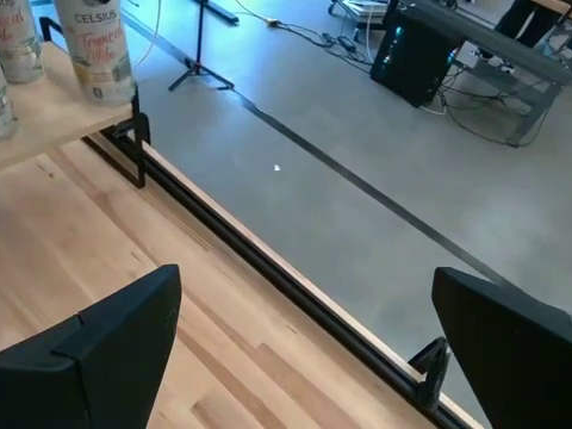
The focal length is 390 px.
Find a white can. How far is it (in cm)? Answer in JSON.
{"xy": [91, 22], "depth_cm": 35.5}
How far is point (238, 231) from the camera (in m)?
0.569
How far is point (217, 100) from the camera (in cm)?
231.5
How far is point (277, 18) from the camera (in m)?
3.268
